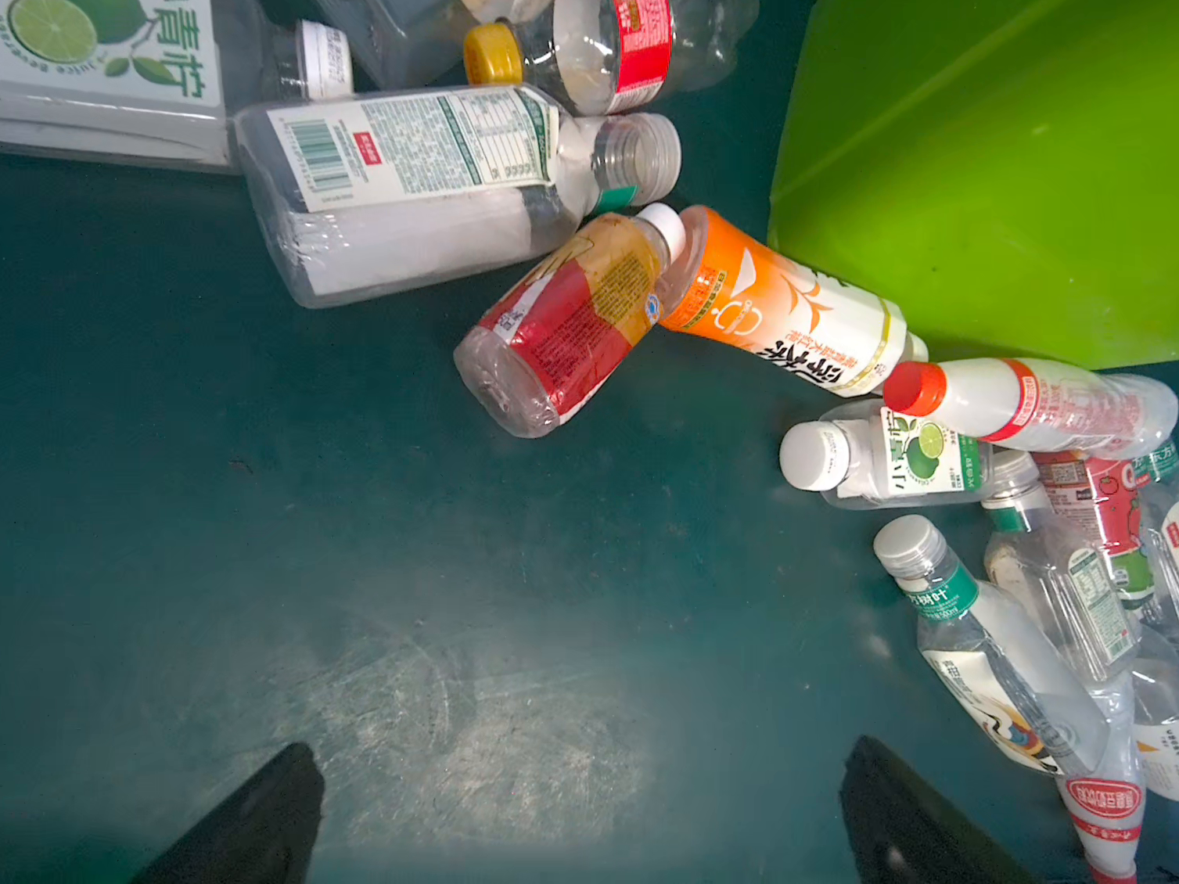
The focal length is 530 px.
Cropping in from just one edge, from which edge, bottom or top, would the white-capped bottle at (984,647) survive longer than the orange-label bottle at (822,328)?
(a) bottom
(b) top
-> b
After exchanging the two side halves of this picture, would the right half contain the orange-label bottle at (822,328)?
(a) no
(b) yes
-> a
